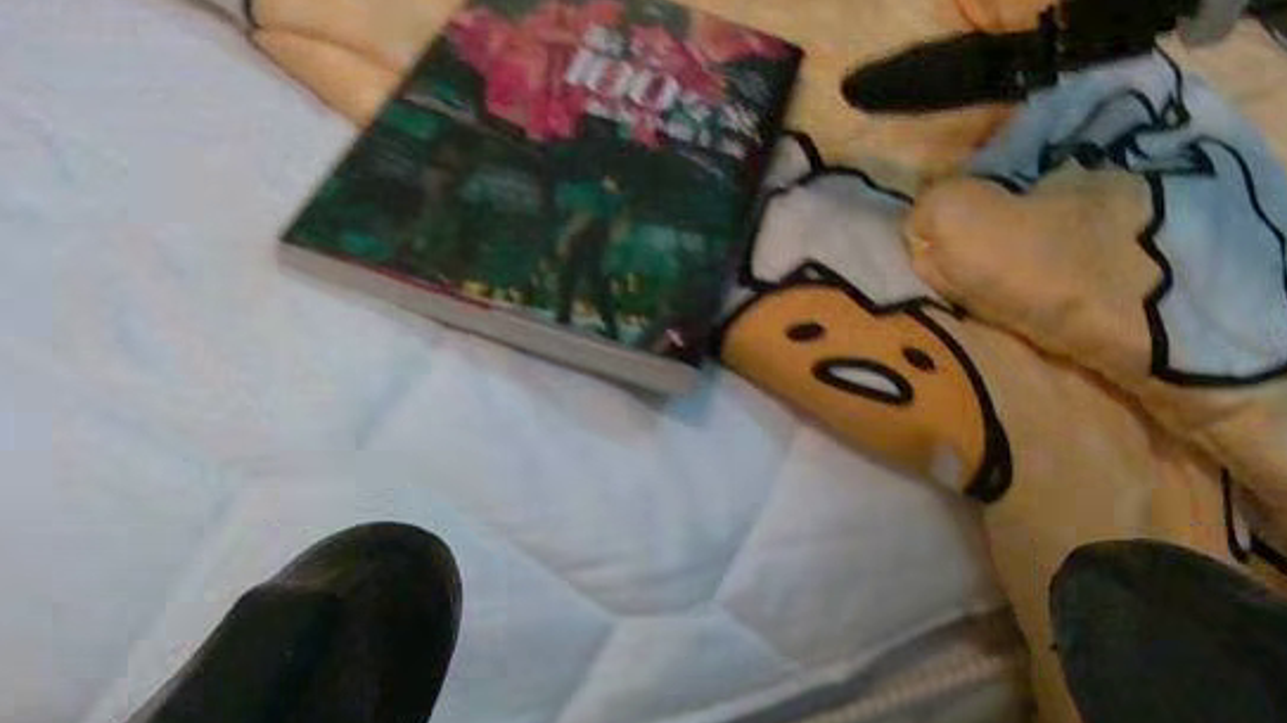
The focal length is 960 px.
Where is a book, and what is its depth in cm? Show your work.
Pixel: (551, 186)
Edges: (386, 104), (744, 224)
Size in the image = √((744 − 386)² + (224 − 104)²) = 378 px
Actual size ≈ 13.1 cm
Depth = focal length × actual size ÷ size in the image = 960 × 13.1 ÷ 378 = 33.3 cm
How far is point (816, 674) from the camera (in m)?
0.32
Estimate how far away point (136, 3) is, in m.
0.36
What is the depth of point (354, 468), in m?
0.27
